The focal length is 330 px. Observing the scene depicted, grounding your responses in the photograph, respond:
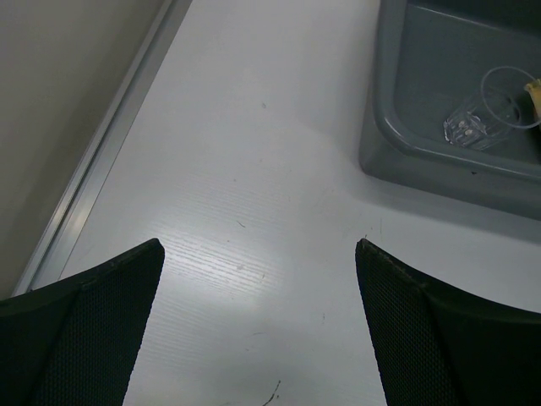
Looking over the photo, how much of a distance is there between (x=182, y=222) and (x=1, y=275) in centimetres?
20.4

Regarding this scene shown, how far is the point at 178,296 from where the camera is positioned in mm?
373

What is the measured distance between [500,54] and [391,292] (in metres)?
0.582

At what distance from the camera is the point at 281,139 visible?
0.439 meters

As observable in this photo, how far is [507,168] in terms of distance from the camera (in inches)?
11.73

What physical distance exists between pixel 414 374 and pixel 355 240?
0.331 meters

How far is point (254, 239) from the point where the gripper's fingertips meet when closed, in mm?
251

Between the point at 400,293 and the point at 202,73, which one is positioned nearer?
the point at 400,293

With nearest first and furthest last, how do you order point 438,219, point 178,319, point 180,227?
point 178,319
point 180,227
point 438,219

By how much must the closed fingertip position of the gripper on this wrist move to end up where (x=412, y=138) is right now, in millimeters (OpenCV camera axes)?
(131, -76, 142)

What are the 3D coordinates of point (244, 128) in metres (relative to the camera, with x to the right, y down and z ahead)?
(-0.034, -0.102, 0.438)

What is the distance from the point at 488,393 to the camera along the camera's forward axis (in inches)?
2.43

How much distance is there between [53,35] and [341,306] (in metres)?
0.434

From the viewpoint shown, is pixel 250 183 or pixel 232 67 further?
pixel 232 67

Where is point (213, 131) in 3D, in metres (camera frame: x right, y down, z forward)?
(-0.074, -0.097, 0.432)

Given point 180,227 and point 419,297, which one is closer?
point 419,297

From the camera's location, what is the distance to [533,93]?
46.0 cm

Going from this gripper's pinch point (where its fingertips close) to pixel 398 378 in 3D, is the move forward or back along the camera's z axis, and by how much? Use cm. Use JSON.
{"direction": "back", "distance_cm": 5.2}

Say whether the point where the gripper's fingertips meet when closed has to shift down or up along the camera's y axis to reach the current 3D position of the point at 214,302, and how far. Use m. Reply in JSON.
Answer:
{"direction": "down", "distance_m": 0.092}

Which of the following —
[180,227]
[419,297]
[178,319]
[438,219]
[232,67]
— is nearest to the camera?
[419,297]

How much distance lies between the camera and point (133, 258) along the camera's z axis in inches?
4.61

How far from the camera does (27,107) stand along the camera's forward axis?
346mm

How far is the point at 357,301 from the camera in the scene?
391mm

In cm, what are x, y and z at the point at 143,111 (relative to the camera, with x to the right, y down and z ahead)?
(-16.6, -12.4, 43.0)

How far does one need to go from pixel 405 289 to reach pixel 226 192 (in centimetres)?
33.5

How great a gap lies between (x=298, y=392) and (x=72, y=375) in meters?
0.331

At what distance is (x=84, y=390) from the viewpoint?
86 millimetres
